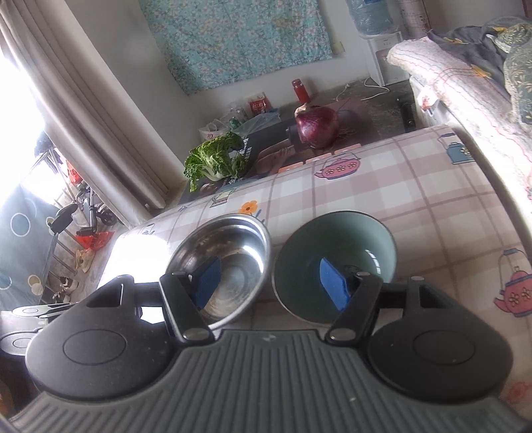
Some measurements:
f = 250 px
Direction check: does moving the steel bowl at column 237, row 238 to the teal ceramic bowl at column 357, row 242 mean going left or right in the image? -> Right.
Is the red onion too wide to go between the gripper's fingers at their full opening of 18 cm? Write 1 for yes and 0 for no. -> 0
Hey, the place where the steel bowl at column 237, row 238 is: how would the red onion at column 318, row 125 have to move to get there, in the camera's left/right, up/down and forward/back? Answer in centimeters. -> Left: 14 cm, down: 20 cm, back: 13 cm.
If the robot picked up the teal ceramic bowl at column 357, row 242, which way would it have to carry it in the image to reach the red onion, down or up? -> Up.
